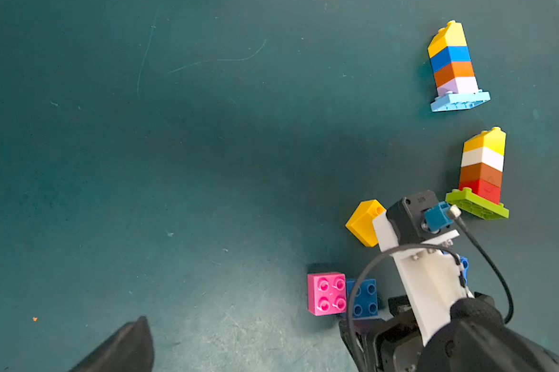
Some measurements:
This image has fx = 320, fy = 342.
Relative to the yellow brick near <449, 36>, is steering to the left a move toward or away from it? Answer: away from
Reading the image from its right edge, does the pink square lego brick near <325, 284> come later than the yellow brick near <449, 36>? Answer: yes
